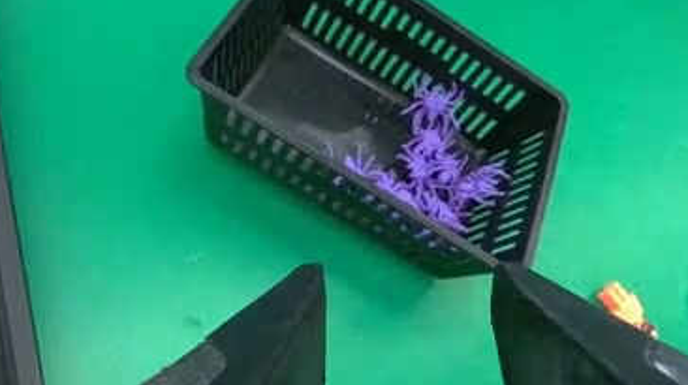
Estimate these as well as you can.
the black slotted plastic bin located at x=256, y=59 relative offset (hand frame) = left by 5.7 cm; up by 1.5 cm; forward by 19.4 cm
